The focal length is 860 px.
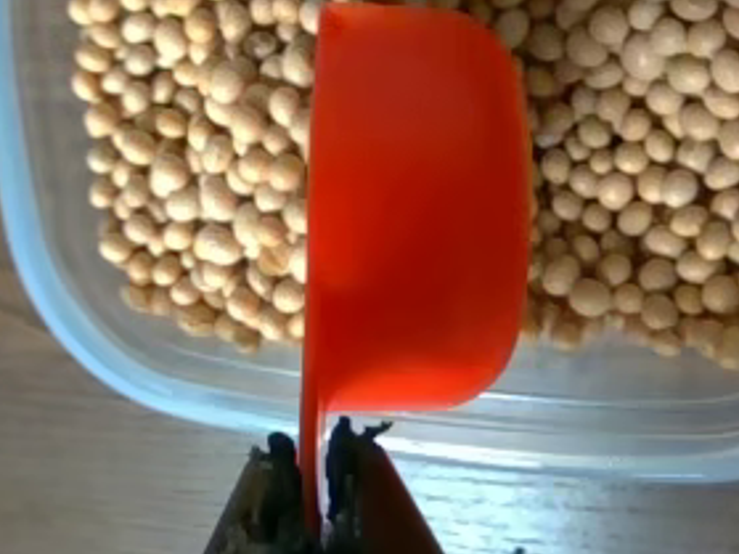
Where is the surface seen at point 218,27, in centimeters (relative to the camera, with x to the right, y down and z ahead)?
(-2.9, -4.8, 15.9)

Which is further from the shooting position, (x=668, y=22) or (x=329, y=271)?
(x=668, y=22)

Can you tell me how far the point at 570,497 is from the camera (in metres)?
0.233

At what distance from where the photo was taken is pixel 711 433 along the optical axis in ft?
0.465

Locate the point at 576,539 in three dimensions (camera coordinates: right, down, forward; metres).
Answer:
(0.053, 0.068, 0.236)

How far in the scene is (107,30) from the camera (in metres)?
0.161

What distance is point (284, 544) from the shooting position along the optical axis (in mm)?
73

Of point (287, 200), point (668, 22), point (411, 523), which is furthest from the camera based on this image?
point (287, 200)

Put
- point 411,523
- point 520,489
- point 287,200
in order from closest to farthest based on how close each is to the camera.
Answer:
point 411,523
point 287,200
point 520,489

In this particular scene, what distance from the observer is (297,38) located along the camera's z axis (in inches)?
6.15

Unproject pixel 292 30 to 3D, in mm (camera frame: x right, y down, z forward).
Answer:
(-14, -46, 157)

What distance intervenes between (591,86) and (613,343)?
47mm

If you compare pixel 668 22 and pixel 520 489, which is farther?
pixel 520 489

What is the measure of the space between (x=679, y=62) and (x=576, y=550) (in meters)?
0.139

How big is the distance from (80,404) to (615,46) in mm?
198

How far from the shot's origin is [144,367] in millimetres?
169

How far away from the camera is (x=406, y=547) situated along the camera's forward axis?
7.3cm

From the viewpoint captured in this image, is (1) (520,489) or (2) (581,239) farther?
(1) (520,489)

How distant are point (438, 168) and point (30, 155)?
0.318ft

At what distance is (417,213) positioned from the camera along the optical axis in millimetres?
99

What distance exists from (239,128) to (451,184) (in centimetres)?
7.3

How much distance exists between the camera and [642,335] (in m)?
0.162
